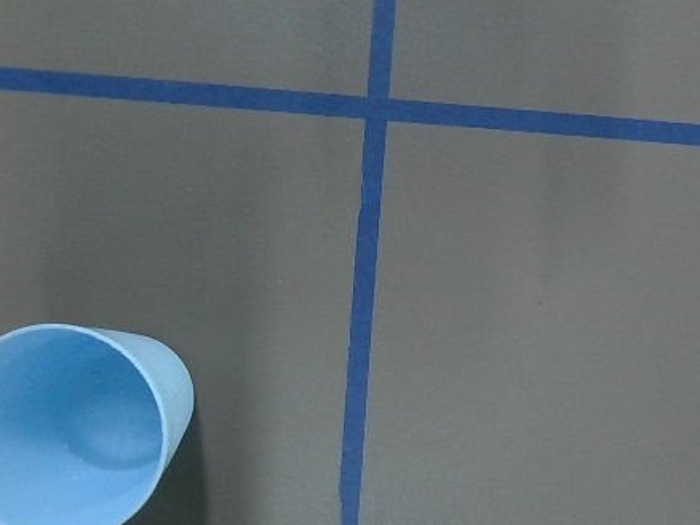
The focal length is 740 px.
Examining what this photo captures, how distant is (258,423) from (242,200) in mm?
106

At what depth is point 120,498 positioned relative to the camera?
312 millimetres

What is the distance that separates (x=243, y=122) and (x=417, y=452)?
0.178 meters

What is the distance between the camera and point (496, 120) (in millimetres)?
353

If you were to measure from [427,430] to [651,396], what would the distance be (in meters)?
0.112

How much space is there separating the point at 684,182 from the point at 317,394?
0.207m

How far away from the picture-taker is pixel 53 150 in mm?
358

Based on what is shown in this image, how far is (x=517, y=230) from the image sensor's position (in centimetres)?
35.3

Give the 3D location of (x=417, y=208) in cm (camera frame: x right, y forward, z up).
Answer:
(3.3, 35.4, 2.6)

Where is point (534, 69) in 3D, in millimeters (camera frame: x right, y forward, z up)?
(89, 354, 93)

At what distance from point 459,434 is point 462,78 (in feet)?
0.563

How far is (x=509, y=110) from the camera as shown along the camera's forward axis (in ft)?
1.160

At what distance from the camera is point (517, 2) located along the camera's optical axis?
1.166 feet

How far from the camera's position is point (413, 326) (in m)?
0.352

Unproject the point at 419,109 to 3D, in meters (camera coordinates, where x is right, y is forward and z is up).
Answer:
(0.033, 0.355, 0.073)

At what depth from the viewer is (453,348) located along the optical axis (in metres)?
0.352

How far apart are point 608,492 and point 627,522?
18mm

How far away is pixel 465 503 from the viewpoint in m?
0.349
